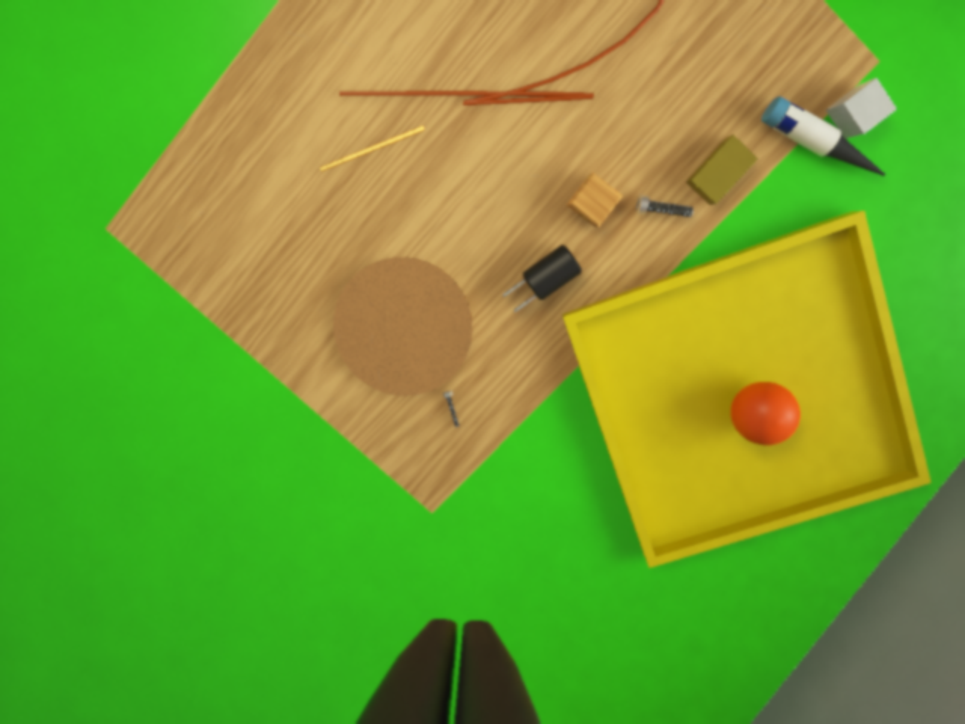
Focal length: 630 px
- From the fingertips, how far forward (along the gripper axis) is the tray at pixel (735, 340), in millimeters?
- 304 millimeters
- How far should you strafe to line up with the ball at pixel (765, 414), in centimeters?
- right 17.8 centimeters
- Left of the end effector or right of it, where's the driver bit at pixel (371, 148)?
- left
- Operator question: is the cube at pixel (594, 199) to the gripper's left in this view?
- no
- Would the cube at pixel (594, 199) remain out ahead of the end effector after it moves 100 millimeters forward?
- yes
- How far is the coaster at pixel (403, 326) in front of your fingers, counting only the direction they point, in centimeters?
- 30.7 centimeters
